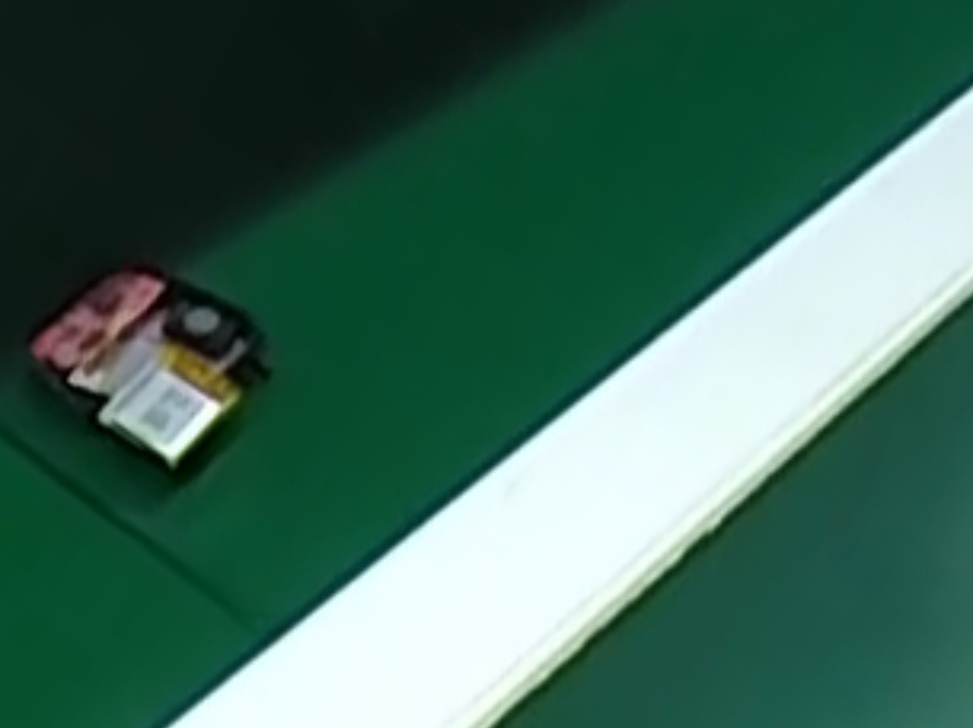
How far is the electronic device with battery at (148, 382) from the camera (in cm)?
45.3
